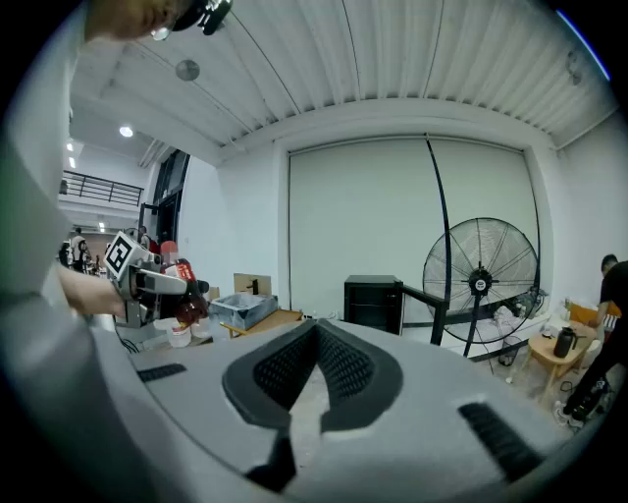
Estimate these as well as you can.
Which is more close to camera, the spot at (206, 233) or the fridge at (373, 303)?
The fridge at (373, 303), it seems.
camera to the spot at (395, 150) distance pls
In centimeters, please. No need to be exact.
It's roughly 142 cm from the lens.
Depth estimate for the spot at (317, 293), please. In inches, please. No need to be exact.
Roughly 65 in from the viewpoint.
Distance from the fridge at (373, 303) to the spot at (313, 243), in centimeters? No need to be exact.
That's roughly 94 cm.
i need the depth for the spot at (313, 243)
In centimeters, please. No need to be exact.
That's 169 cm.
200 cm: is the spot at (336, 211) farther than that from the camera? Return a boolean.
False
